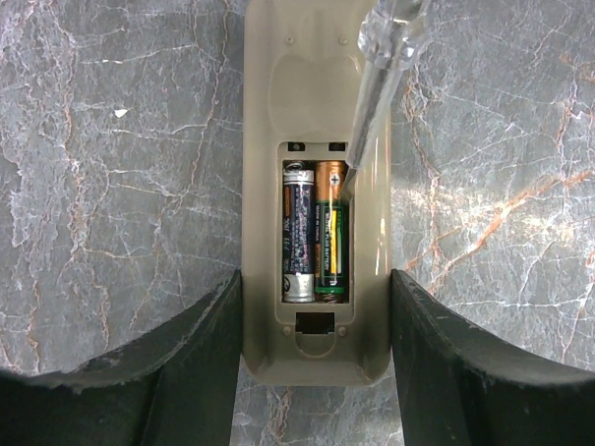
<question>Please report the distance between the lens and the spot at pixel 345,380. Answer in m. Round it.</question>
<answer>~0.13m</answer>
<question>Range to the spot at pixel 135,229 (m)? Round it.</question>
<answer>~0.16m</answer>
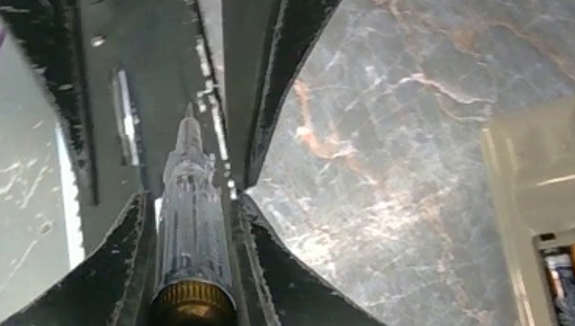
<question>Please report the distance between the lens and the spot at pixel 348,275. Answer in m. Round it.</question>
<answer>~0.33m</answer>
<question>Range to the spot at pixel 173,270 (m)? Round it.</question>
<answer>~0.11m</answer>
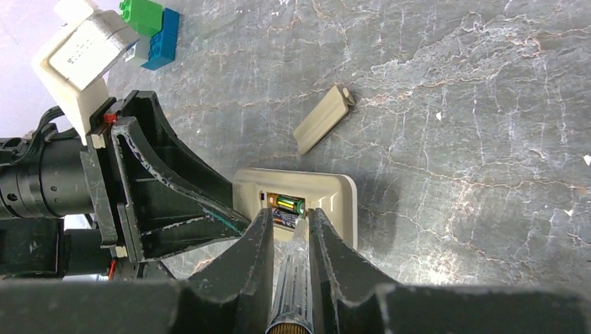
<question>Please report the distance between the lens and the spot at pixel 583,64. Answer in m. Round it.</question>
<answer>~0.16m</answer>
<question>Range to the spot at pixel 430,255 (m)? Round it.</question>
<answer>~0.20m</answer>
